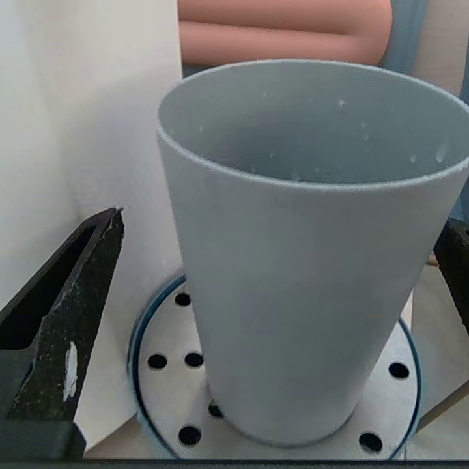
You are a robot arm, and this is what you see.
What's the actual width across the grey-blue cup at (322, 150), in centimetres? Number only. 6.5
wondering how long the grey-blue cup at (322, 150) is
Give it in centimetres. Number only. 10.2
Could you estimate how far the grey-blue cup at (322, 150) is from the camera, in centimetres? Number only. 14.1
